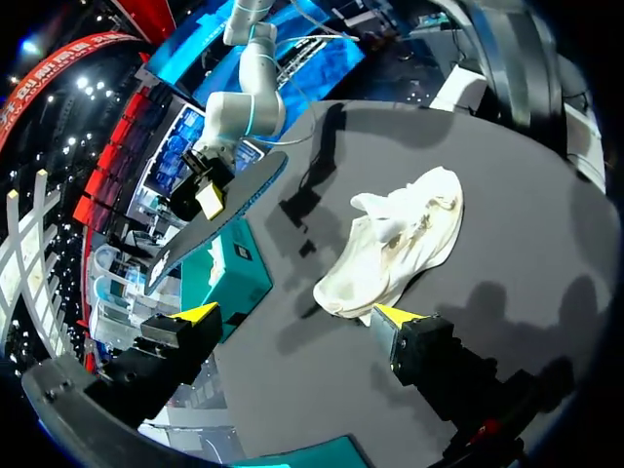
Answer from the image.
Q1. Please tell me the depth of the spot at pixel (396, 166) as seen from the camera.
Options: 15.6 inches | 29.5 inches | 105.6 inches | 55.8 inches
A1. 15.6 inches

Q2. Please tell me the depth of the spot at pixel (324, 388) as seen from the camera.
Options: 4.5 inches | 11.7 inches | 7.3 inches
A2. 11.7 inches

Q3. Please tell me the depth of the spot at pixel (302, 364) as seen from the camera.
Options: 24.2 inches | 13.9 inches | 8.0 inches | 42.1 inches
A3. 13.9 inches

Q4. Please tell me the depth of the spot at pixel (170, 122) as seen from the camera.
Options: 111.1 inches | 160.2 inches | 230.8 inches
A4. 160.2 inches

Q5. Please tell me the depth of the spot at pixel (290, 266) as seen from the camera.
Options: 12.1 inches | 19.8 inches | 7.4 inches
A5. 19.8 inches

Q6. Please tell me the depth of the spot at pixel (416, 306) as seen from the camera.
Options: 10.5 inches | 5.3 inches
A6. 10.5 inches

